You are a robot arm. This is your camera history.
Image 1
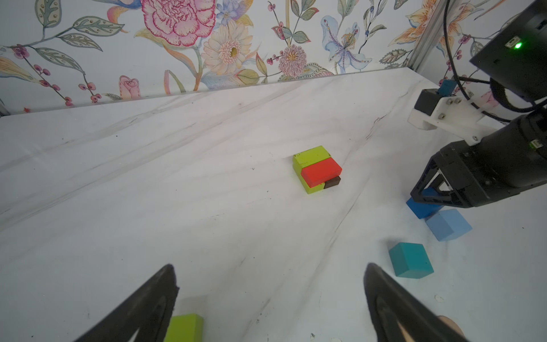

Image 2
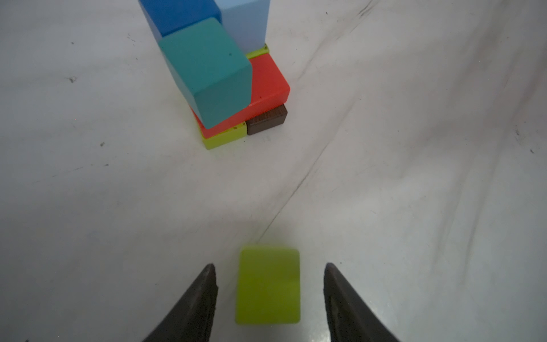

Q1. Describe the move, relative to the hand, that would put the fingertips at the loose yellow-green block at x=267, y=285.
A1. 0.001 meters left / 0.004 meters down / 0.001 meters back

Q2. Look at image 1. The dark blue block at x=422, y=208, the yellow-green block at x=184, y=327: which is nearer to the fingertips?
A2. the yellow-green block

